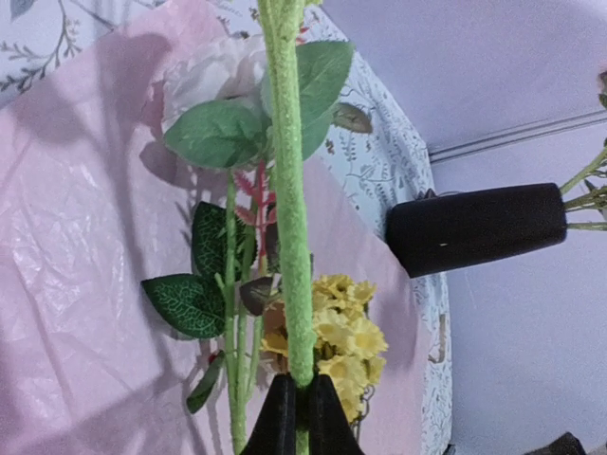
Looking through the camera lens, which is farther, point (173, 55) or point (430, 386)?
point (430, 386)

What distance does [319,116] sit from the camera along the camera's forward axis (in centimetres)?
14.4

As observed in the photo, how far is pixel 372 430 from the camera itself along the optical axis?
25.7 cm

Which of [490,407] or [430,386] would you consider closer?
[430,386]

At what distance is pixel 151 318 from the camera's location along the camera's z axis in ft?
0.414

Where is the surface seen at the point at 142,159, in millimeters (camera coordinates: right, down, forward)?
(-74, -30, 138)

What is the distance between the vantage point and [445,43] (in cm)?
42.2

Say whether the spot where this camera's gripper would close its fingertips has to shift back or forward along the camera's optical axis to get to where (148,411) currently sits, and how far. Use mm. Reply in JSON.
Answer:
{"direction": "forward", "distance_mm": 18}

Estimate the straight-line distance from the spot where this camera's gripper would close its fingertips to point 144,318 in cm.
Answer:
7.4

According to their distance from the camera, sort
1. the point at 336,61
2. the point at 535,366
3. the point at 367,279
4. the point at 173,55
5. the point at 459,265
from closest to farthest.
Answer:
the point at 336,61 → the point at 173,55 → the point at 367,279 → the point at 459,265 → the point at 535,366

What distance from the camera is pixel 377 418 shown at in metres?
0.270

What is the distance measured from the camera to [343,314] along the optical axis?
17.5cm

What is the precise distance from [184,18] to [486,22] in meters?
0.437

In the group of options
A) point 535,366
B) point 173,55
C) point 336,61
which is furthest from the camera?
point 535,366

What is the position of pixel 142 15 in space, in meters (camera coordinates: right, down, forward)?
(-0.091, -0.120, 0.145)

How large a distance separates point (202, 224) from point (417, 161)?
0.560 metres

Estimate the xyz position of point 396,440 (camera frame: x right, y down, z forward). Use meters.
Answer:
(0.110, 0.249, 0.302)

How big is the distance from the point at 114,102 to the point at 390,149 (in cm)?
41.2

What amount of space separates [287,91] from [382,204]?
328mm

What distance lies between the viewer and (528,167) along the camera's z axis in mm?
631

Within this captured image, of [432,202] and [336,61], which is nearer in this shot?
[336,61]

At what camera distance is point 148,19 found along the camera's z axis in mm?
148

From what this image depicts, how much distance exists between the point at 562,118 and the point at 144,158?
847 mm

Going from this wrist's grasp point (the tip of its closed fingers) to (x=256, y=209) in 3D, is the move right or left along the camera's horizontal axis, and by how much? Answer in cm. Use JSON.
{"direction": "left", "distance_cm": 1.9}

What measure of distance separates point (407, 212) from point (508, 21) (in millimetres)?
351

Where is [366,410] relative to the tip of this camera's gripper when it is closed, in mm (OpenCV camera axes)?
(59, 116, 159)

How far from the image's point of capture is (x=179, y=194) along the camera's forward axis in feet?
0.500
